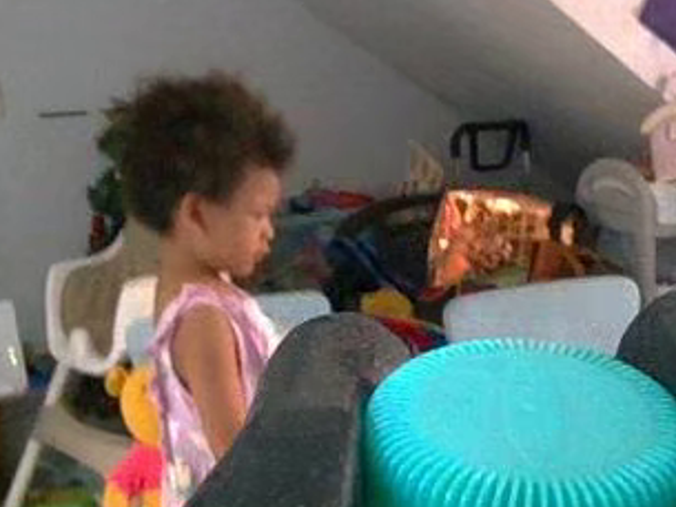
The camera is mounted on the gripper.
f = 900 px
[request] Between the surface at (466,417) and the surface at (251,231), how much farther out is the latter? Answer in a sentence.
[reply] Relative to the camera, the surface at (251,231) is deeper than the surface at (466,417) by 1.015 m.
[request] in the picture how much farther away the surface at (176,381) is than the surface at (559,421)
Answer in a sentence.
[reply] The distance from the camera to the surface at (176,381) exceeds that to the surface at (559,421) by 0.957 m.
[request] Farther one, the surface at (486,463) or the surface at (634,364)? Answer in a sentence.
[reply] When the surface at (486,463) and the surface at (634,364) are compared by camera distance, the farther is the surface at (634,364).
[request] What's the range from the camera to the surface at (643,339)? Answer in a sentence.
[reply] Seen from the camera, the surface at (643,339) lies at a depth of 0.094 m.
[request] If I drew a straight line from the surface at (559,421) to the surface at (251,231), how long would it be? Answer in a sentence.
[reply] The surface at (559,421) and the surface at (251,231) are 1.024 m apart.
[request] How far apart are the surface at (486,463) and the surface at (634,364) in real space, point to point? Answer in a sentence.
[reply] The real-world distance between the surface at (486,463) and the surface at (634,364) is approximately 0.031 m.
